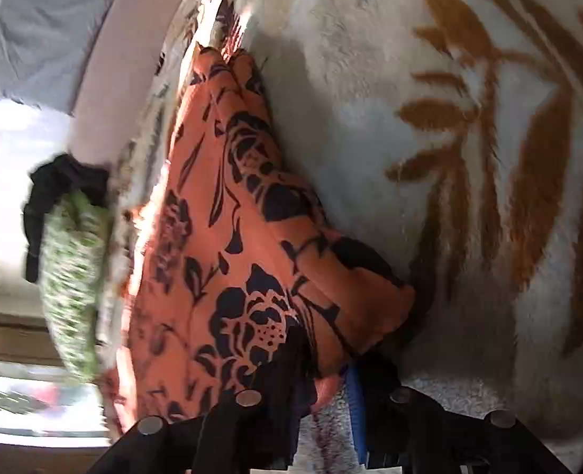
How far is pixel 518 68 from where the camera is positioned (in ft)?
0.237

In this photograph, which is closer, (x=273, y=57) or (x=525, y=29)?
(x=525, y=29)

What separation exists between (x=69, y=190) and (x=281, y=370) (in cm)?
86.6

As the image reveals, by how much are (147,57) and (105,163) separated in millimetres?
258

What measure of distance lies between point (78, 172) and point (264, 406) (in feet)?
2.678

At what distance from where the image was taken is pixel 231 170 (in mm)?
148

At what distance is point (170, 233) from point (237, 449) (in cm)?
16.5

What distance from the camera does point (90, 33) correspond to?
1.758ft

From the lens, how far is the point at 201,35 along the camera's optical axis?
40.4 cm

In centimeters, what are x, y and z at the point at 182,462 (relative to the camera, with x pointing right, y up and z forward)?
(-2.9, -5.6, 6.4)

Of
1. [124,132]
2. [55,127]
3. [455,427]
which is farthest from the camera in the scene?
[55,127]

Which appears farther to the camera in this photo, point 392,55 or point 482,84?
point 392,55

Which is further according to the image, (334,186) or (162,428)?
(334,186)

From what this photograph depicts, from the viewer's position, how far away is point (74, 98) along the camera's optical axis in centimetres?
62.8

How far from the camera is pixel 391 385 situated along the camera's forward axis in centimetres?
8.1

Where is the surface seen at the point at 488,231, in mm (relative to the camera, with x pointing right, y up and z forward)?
(57, 2, 82)

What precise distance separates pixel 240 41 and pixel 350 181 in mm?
226

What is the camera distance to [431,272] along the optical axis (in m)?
0.096

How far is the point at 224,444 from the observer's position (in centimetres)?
5.9

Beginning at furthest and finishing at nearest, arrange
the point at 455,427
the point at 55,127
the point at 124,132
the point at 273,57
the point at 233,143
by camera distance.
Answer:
1. the point at 55,127
2. the point at 124,132
3. the point at 273,57
4. the point at 233,143
5. the point at 455,427

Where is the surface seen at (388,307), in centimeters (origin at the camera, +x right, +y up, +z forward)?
(2.8, -2.1, 9.2)

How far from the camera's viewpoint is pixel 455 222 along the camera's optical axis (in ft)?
0.300

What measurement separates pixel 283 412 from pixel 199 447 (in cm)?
2.3
